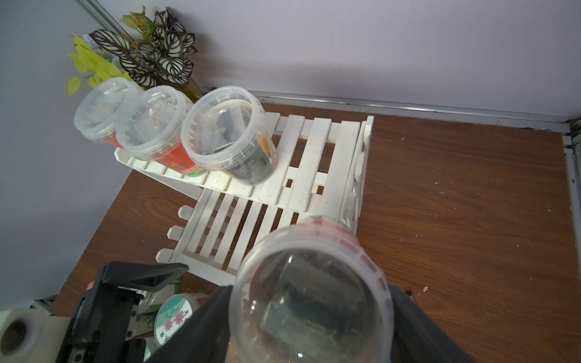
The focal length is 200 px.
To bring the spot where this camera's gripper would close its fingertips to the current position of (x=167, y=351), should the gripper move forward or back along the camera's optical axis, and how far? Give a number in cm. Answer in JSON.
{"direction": "back", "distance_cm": 3.7}

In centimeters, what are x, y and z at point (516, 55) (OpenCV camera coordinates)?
(37.9, -21.0, 35.7)

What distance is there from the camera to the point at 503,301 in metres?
0.345

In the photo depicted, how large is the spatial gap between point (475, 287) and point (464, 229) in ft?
0.317

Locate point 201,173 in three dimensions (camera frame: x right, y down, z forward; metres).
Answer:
(-0.114, -0.010, 0.234)

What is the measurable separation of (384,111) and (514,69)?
0.795 ft

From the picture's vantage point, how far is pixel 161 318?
0.385 meters

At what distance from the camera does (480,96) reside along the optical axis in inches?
17.58

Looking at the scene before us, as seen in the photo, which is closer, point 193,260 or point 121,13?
point 193,260

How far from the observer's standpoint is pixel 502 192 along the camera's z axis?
0.406 m

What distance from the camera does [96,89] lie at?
0.217m

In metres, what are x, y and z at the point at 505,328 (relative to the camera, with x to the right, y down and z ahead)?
(0.334, 0.222, 0.331)

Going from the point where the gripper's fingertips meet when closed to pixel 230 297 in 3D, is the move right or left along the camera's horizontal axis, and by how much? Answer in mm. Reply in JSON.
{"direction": "left", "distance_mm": 36}

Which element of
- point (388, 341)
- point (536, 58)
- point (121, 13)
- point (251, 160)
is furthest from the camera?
point (121, 13)

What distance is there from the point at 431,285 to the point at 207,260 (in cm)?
41.0

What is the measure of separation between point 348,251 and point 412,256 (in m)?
0.396

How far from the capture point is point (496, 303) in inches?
13.60

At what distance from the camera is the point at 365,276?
0.074 m

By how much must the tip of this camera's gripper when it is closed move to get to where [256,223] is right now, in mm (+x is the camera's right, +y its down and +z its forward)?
(-85, 19, 277)

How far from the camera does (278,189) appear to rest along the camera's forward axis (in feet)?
0.682

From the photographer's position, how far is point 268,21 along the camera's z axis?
45.1 cm

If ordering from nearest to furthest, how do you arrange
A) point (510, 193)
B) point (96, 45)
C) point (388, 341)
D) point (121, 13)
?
point (388, 341)
point (510, 193)
point (96, 45)
point (121, 13)

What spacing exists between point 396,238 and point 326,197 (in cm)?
29.6

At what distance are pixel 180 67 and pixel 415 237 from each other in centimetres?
61.7

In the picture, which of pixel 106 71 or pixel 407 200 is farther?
pixel 106 71

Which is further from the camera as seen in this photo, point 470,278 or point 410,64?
point 410,64

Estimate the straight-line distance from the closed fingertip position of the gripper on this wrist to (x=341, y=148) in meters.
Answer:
0.149
